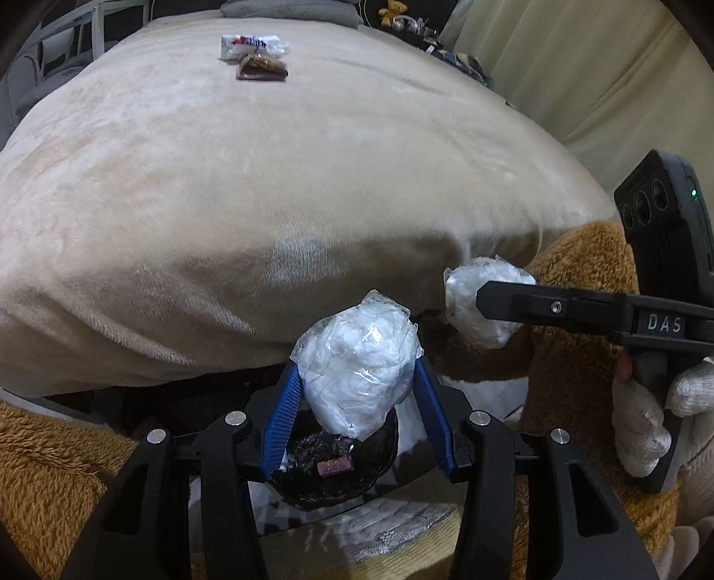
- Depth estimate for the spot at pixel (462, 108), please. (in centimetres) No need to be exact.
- 35 cm
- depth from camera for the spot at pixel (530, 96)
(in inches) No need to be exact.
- 43 in
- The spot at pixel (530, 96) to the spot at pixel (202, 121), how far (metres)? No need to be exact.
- 1.75 m
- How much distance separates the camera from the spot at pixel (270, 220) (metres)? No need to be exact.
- 0.14 m
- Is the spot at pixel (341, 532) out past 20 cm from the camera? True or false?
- true
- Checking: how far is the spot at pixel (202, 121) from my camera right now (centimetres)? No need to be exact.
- 16 cm
